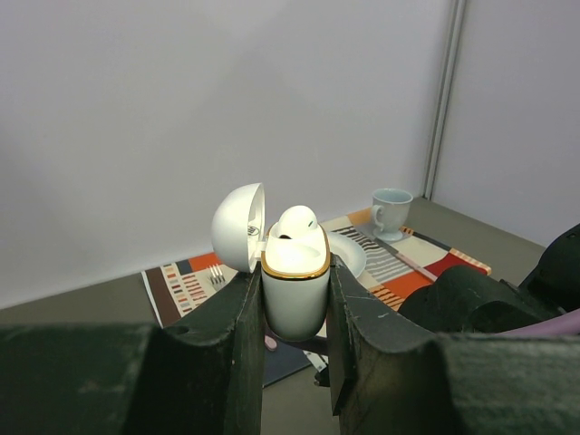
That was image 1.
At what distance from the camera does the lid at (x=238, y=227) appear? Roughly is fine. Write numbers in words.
one hundred three millimetres
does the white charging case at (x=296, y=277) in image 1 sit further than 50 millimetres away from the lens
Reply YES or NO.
YES
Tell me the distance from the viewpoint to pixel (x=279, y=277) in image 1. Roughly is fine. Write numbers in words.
one hundred five millimetres
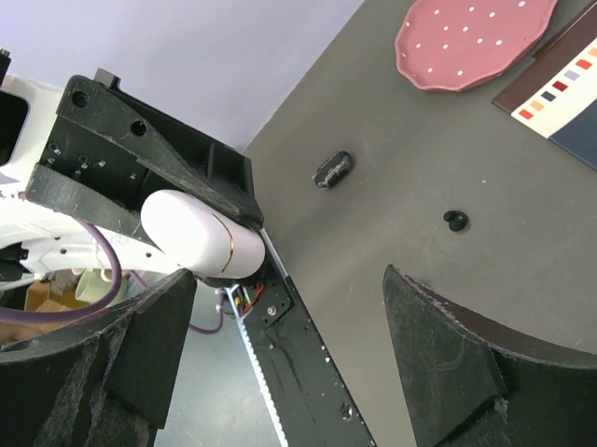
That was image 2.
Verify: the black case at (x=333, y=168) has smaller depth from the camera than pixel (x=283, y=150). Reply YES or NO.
YES
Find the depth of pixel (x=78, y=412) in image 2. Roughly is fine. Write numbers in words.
sixty-eight millimetres
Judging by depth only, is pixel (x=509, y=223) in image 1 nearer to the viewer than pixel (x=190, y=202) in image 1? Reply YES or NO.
NO
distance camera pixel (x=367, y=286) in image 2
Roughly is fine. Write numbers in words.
four hundred seventy-six millimetres
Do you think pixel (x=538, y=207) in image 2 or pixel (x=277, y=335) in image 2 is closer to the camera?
pixel (x=538, y=207) in image 2
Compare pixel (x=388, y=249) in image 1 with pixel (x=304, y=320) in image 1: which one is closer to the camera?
pixel (x=304, y=320) in image 1
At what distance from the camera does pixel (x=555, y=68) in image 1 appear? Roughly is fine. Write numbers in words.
seven hundred twenty-eight millimetres
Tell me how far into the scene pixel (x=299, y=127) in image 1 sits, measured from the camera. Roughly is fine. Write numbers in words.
seven hundred sixty-five millimetres
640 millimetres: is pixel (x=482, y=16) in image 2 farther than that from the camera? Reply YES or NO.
NO
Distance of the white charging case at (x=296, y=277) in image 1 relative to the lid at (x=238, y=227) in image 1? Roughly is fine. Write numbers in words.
twenty-two millimetres
